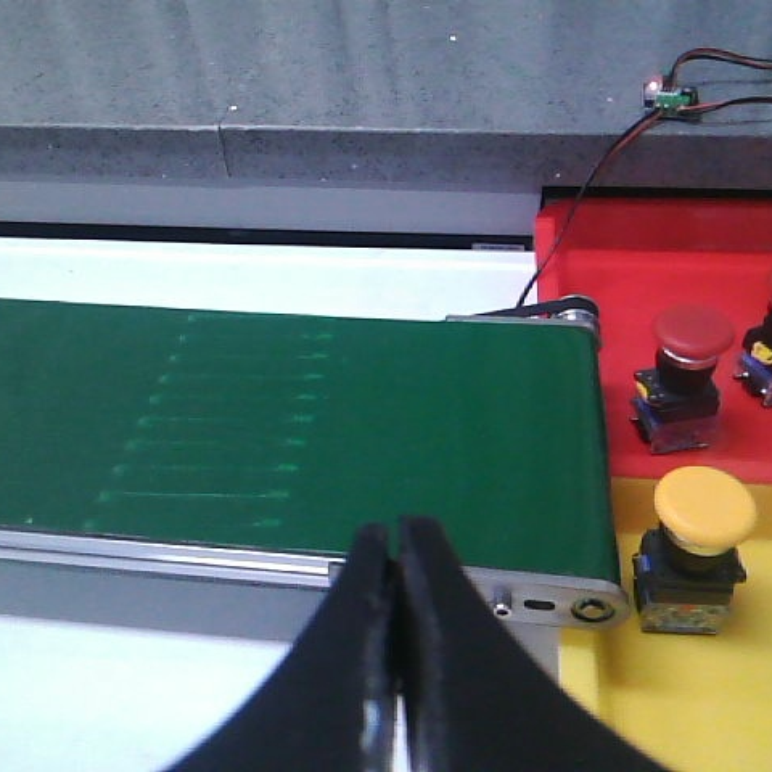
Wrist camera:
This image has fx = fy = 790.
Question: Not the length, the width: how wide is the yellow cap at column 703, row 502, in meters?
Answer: roughly 0.04 m

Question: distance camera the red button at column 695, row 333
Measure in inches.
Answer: roughly 15 in

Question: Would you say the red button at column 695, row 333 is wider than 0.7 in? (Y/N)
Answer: Y

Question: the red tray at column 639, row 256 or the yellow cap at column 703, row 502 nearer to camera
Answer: the yellow cap

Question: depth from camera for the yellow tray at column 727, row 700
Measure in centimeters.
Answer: roughly 33 cm

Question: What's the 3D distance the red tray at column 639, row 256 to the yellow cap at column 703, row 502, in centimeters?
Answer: roughly 30 cm

